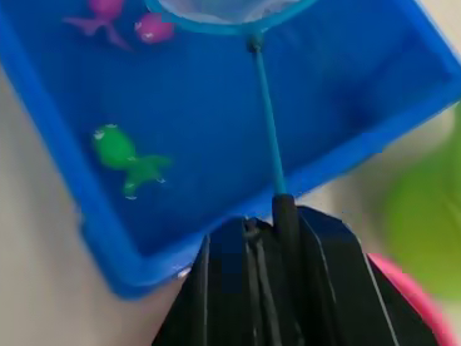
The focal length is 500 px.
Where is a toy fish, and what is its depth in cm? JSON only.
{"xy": [114, 149], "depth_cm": 24.4}
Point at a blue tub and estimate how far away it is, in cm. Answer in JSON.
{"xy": [362, 68], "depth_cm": 28.1}
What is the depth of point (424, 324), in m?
0.06
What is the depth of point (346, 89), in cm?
28.9
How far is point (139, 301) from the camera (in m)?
0.24
